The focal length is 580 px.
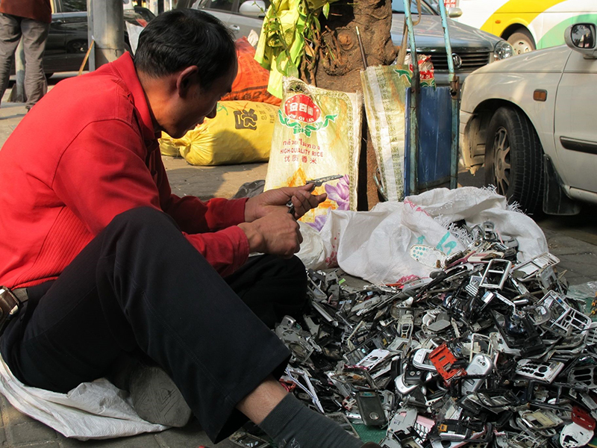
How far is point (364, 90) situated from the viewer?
4.00m

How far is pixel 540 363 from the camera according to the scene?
84.0 inches

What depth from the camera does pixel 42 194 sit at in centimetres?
182

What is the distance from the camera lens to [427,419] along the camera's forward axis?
1996 mm

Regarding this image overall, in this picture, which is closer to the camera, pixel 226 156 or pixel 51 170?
pixel 51 170

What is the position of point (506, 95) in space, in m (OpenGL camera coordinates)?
(1.60, 0.99, -4.48)

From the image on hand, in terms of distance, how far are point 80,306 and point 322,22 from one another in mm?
3205

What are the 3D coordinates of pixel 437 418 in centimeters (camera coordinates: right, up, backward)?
(47, -66, -196)

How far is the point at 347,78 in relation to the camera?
14.1 ft

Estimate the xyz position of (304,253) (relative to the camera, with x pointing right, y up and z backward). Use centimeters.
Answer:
(4, -18, -349)

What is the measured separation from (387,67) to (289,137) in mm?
826

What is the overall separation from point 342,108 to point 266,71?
3106 mm

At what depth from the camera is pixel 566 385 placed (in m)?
2.00

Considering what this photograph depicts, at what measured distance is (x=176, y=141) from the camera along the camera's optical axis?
20.9 feet

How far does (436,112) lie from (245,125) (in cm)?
257

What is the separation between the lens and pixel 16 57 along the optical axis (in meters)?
9.78

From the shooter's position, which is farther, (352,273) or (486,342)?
(352,273)

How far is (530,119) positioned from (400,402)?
286 cm

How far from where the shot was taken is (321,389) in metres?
2.17

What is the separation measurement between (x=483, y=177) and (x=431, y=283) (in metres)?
3.62

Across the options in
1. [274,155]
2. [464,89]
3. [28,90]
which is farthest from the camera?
[28,90]

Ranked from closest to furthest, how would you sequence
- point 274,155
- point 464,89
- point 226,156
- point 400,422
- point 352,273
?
point 400,422 → point 352,273 → point 274,155 → point 464,89 → point 226,156
